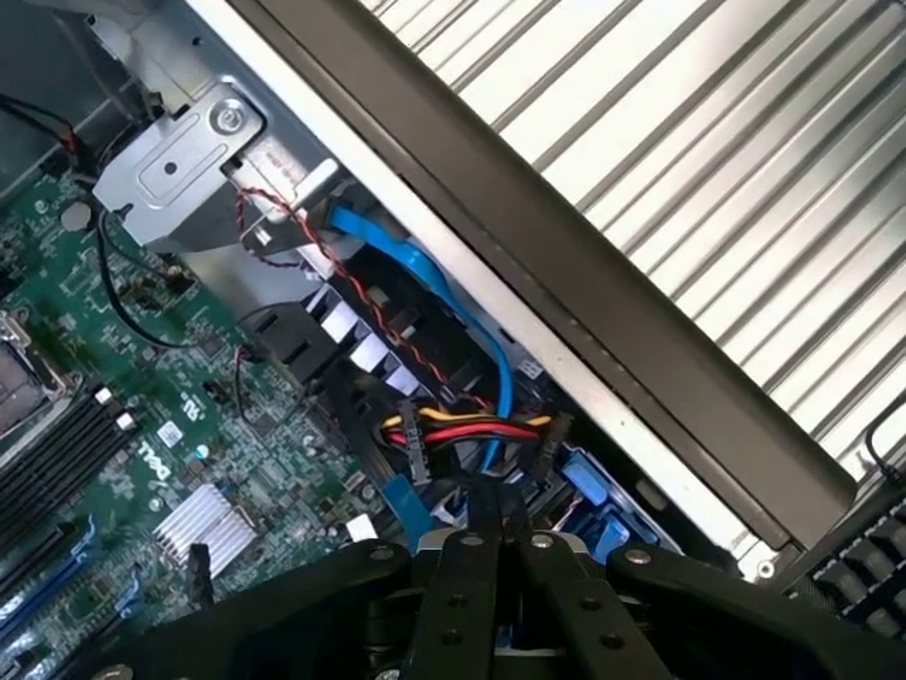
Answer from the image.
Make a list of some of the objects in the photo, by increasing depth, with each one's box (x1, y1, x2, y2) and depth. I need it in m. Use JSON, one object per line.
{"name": "black thin cable", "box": [419, 415, 549, 434], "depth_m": 0.157}
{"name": "metal computer case", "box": [231, 0, 855, 550], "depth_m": 0.173}
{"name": "black thin cable", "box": [51, 11, 139, 123], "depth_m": 0.274}
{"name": "silver heat sink", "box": [154, 484, 256, 578], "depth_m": 0.323}
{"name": "black thin cable", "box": [862, 388, 906, 484], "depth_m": 0.329}
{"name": "black thin cable", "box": [95, 225, 198, 350], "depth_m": 0.329}
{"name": "green motherboard", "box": [0, 177, 382, 680], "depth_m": 0.333}
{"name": "black thin cable", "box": [98, 125, 144, 169], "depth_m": 0.357}
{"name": "silver corrugated metal panel", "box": [362, 0, 906, 477], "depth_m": 0.366}

